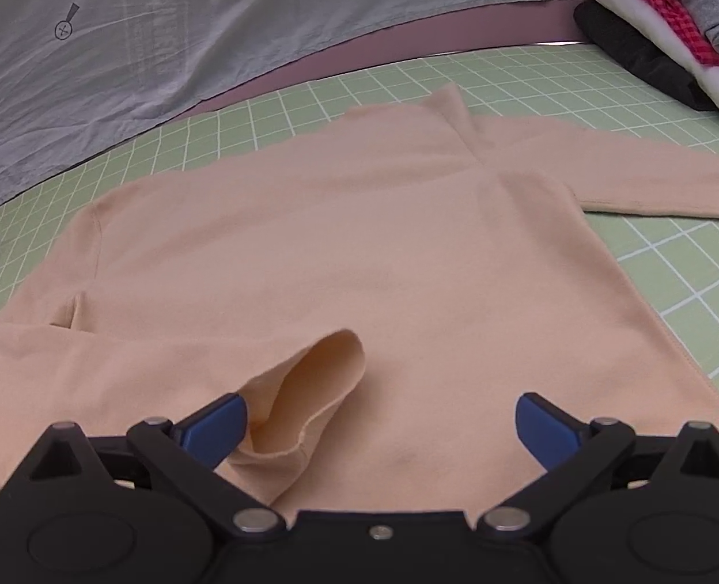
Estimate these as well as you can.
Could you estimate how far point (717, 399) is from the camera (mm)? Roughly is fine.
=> Somewhere near 156 mm.
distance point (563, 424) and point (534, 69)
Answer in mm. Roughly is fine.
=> It's about 506 mm.
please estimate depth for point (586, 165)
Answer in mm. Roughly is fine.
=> It's 301 mm away.
